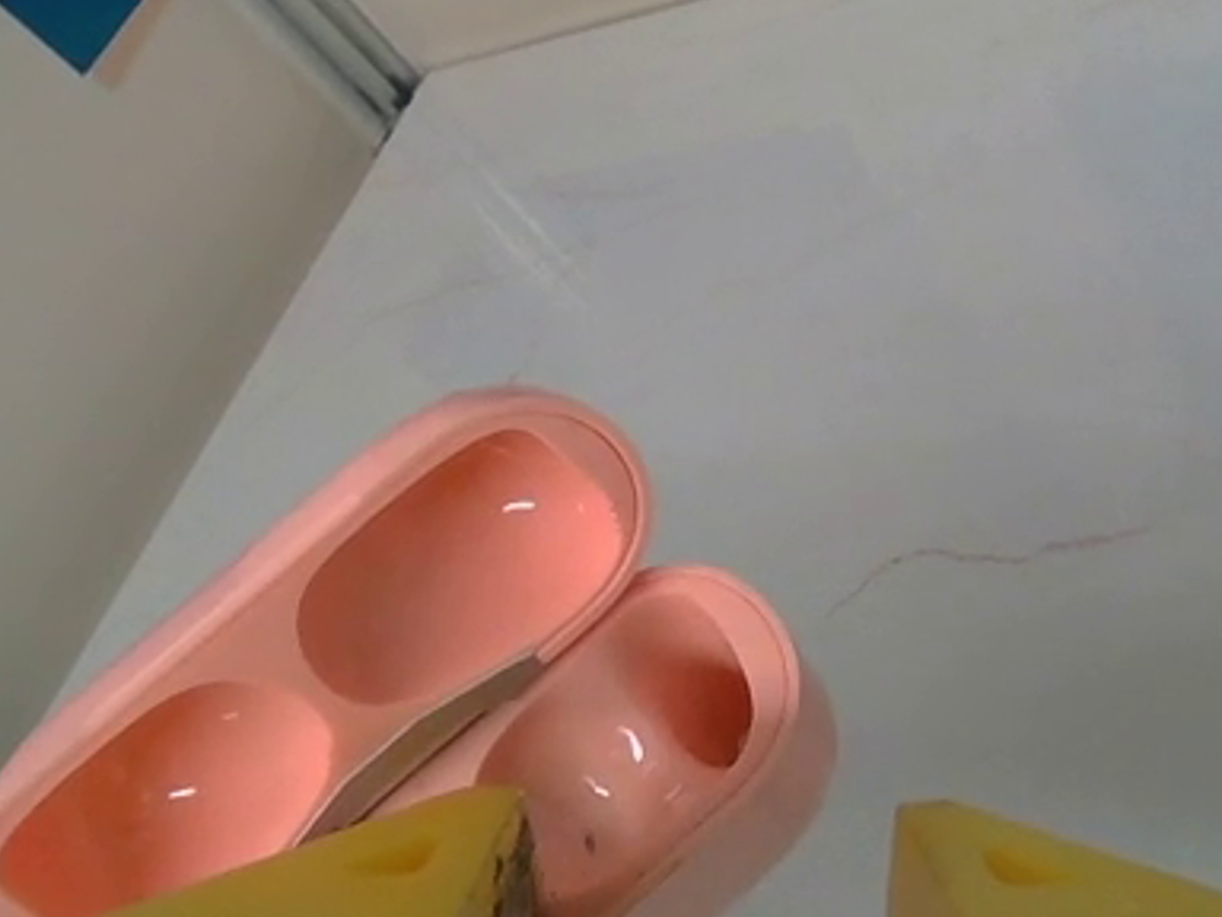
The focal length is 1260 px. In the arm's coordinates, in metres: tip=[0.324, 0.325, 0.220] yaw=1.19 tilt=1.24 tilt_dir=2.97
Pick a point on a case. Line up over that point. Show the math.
Case: at (746, 749)
Spot straight below the gripper: (708, 861)
Offset right in the picture ≈ 0.005 m
Offset up in the picture ≈ 0.007 m
Picture right, in the arm's axes = (cos(yaw), sin(yaw)) = (cos(1.19), sin(1.19)) = (0.372, 0.928)
Picture up, in the arm's axes = (-sin(yaw), cos(yaw)) = (-0.928, 0.372)
Move = offset right · picture right + offset up · picture up = 0.005 · (0.372, 0.928) + 0.007 · (-0.928, 0.372) = (-0.005, 0.007) m
New position = tip + move = (0.324, 0.325) + (-0.005, 0.007) = (0.319, 0.332) m
Distance to move = √((-0.005)² + 0.007²) = 0.009 m
Lined up to begin with (within 0.02 m)? 0.009 < 0.02, so yes
